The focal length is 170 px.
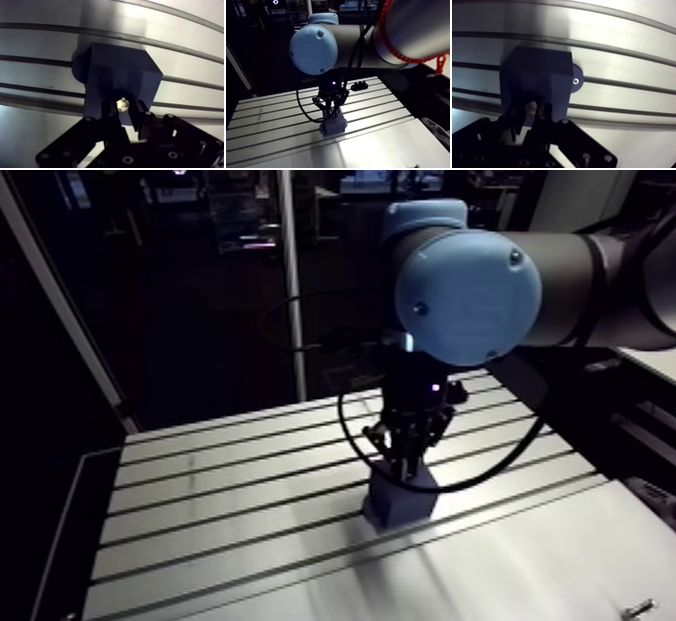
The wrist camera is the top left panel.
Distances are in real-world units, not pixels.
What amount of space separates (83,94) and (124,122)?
0.097 m

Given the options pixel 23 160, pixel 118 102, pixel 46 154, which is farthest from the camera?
pixel 23 160

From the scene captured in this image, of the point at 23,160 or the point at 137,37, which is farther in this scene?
the point at 23,160

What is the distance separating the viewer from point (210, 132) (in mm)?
323

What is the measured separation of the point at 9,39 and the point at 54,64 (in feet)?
0.249

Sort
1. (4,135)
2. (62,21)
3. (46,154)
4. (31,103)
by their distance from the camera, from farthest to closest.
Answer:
1. (4,135)
2. (31,103)
3. (62,21)
4. (46,154)

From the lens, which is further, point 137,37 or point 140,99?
point 137,37

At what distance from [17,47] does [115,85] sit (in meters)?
0.149

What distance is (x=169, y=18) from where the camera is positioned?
8.26 inches

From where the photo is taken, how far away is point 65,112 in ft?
0.865

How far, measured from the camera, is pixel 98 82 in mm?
169

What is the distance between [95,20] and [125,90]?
0.319 ft

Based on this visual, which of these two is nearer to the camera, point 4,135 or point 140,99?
point 140,99

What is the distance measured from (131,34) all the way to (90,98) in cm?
10.1

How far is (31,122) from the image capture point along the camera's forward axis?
0.265 m

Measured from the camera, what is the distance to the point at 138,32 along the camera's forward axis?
0.217 metres

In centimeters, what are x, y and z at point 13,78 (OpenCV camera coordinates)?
(-15.1, -1.0, 23.2)

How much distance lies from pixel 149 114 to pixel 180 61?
0.461ft

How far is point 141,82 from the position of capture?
17.3cm

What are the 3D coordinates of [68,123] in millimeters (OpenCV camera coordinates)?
(-71, 65, 271)

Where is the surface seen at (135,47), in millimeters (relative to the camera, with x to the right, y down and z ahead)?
(32, -50, 227)

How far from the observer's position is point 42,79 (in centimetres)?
23.8

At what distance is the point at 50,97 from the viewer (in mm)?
258
